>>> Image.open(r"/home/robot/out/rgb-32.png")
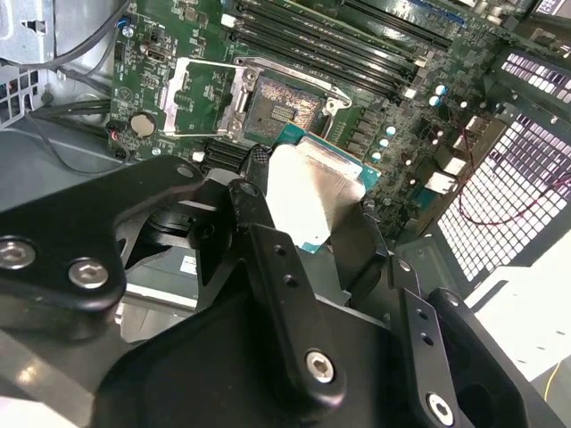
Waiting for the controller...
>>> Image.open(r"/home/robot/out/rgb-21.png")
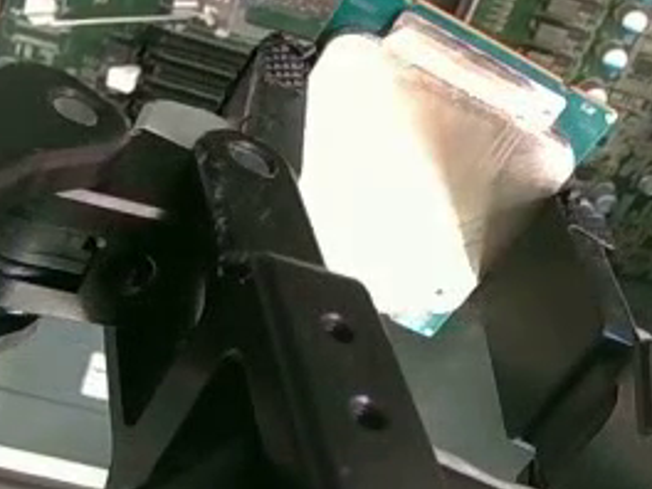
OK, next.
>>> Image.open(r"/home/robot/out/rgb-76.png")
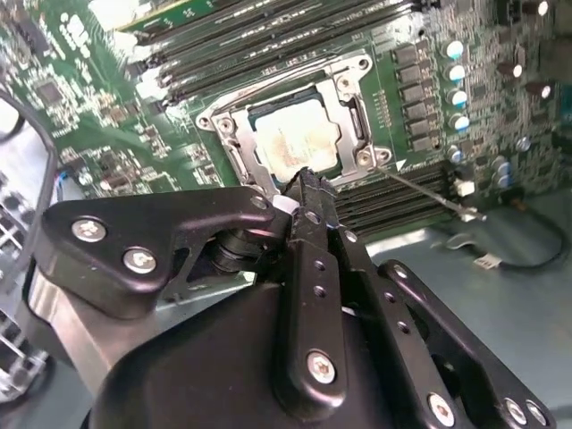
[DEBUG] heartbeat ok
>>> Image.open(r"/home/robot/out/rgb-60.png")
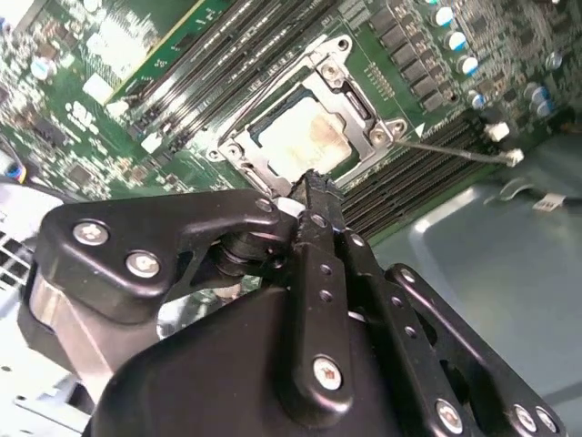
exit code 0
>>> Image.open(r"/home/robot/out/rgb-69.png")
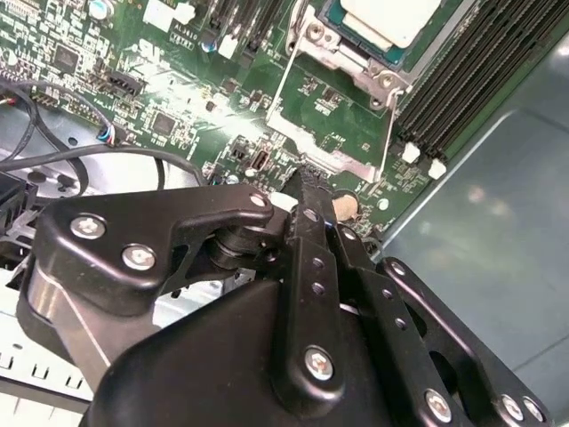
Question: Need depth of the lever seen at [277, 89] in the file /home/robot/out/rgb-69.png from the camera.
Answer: About 194 mm.

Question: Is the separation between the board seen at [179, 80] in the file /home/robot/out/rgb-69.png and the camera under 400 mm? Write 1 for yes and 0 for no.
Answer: 1

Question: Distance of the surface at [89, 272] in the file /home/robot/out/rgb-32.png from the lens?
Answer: 60 mm, roughly.

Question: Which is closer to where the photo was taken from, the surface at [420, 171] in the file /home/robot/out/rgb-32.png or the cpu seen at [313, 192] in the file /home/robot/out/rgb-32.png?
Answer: That would be the cpu seen at [313, 192] in the file /home/robot/out/rgb-32.png.

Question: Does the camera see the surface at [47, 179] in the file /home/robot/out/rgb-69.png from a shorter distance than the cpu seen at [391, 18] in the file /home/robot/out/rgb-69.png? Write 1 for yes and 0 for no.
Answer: 0

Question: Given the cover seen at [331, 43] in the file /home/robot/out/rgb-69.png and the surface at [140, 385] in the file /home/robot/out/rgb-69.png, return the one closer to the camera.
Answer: The surface at [140, 385] in the file /home/robot/out/rgb-69.png, by the look of it.

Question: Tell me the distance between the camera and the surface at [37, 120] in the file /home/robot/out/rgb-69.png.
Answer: Its depth is about 201 mm.

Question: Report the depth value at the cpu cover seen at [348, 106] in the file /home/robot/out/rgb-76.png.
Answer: 199 mm from the camera.

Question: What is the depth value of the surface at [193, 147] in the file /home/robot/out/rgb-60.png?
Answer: Approximately 213 mm.

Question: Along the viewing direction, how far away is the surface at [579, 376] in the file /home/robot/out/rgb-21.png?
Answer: I'd say 125 mm.

